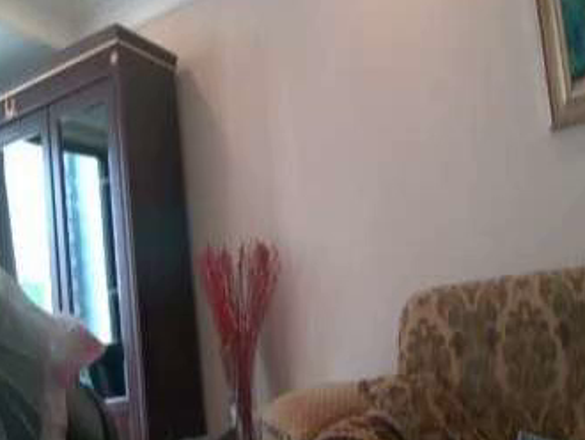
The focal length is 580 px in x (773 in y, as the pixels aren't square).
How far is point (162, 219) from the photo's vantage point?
282.3 cm

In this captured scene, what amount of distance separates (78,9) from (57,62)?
2.382 ft

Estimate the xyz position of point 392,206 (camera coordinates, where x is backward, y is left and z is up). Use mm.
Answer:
(-2437, -432, 42)

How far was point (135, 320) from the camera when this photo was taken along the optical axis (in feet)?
8.491

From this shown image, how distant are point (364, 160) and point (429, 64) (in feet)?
1.343

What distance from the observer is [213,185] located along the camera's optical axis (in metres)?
2.909

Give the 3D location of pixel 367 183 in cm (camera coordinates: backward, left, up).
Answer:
(-250.2, -33.4, 11.7)

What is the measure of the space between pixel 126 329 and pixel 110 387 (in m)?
0.203

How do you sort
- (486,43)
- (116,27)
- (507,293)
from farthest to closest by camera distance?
1. (116,27)
2. (486,43)
3. (507,293)

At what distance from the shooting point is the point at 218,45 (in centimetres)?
295.7

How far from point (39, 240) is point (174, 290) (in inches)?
27.68

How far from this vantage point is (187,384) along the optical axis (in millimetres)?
2807

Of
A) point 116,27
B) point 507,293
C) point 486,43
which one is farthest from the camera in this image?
point 116,27

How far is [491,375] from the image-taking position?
1869 mm

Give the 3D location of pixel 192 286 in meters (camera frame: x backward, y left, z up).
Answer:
(-2.932, 0.491, -0.251)

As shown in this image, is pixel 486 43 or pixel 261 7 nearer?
pixel 486 43

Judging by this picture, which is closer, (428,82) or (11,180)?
(428,82)

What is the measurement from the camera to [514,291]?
1925mm

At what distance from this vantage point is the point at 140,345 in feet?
8.473

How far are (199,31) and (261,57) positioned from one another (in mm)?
403

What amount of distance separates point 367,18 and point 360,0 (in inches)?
2.95

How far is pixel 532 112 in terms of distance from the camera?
7.161ft

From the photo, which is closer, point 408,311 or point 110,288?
point 408,311
